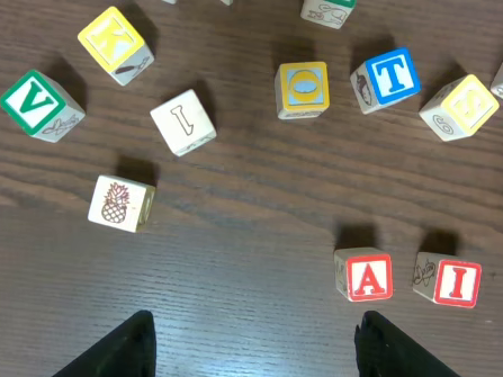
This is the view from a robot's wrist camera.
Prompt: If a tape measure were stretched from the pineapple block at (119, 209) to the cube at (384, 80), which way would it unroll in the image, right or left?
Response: right

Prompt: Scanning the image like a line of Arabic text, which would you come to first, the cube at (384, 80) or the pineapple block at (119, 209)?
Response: the cube

